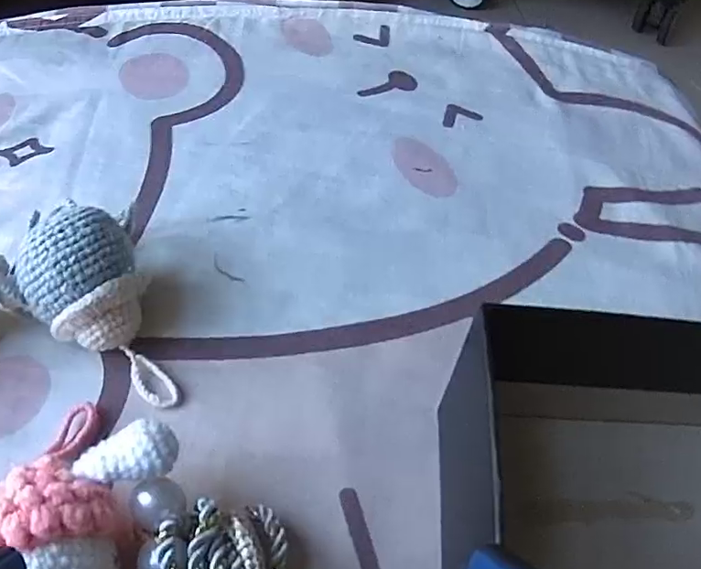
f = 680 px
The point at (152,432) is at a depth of 21.0 centimeters.
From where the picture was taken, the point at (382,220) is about 33.0 centimeters away.
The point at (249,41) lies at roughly 42.2 centimeters from the camera.
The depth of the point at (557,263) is 32.3 centimeters.
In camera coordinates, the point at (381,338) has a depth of 28.6 centimeters.
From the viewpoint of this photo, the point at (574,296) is 31.0 centimeters away.
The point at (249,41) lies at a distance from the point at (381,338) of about 23.8 centimeters.
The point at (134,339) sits 27.7 centimeters from the camera.
